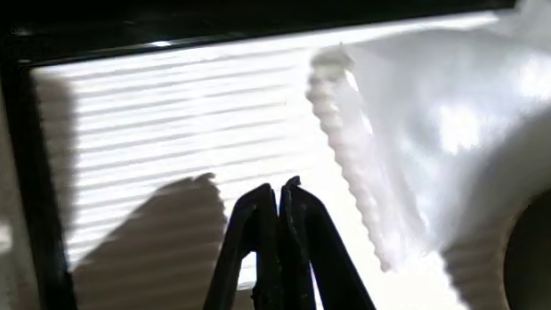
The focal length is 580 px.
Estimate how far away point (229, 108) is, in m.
0.166
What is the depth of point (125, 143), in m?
0.159
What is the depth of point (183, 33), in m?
0.165
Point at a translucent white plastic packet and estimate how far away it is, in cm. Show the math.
Location: (472, 116)
Endpoints: (437, 30), (515, 213)
Span in the image = √((515 - 437)² + (213 - 30)²) = 199 px
Actual span ≈ 6.2 cm
Distance = focal length × actual span / span in the image = 580 × 6.2 / 199 = 18.1 cm
